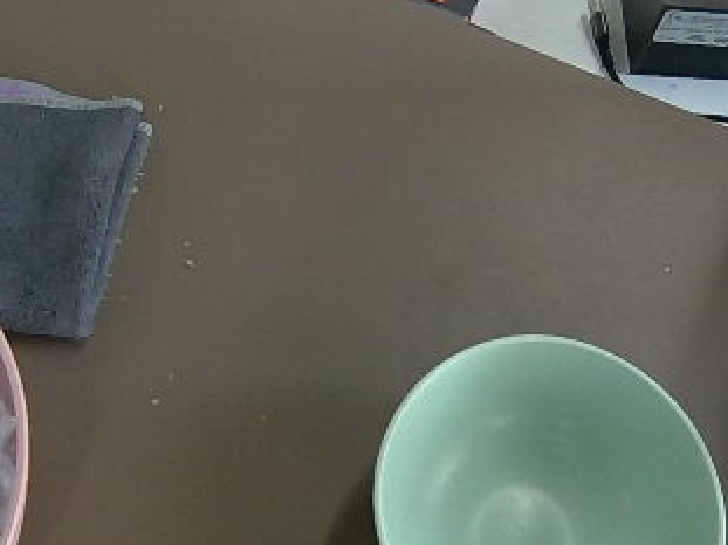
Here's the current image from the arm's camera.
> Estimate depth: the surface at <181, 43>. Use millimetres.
556 millimetres
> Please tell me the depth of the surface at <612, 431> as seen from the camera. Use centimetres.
44.3 centimetres
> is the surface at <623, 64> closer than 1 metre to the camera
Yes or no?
Yes
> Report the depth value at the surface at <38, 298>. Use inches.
18.7 inches
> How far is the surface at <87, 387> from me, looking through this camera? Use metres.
0.473 metres
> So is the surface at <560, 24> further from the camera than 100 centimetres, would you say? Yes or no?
No
